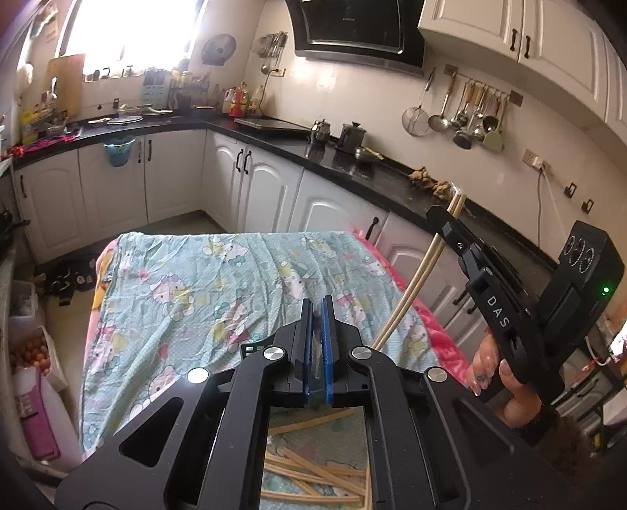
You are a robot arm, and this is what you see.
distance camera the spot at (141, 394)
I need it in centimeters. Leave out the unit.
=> 25.2
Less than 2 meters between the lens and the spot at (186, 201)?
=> yep
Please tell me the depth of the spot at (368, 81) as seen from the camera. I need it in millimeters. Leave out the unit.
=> 1125
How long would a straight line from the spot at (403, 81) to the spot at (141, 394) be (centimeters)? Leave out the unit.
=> 155.4
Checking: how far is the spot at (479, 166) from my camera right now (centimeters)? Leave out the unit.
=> 93.6
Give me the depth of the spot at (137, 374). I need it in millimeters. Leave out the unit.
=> 272
